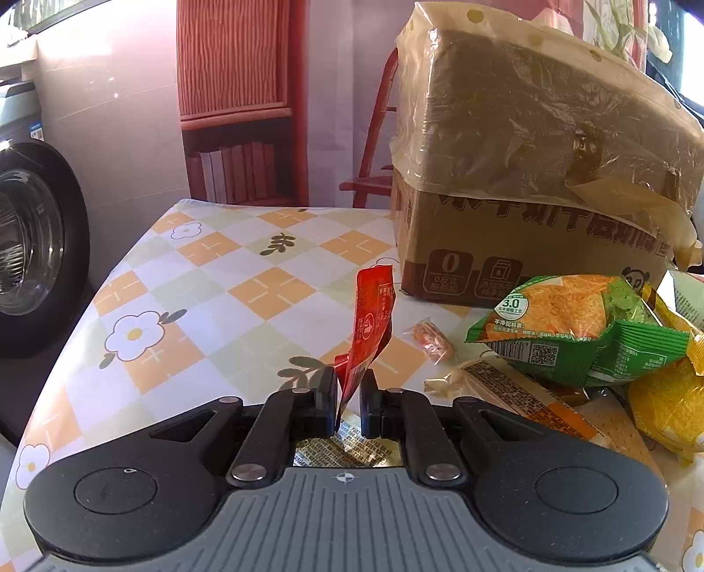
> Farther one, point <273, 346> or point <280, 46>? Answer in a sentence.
I'd go with point <280, 46>.
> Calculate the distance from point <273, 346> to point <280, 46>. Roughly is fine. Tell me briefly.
Somewhere around 45cm.
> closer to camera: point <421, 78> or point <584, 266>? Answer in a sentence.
Point <421, 78> is the nearer one.
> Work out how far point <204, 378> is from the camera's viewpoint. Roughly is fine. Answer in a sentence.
The camera is 20cm from point <204, 378>.
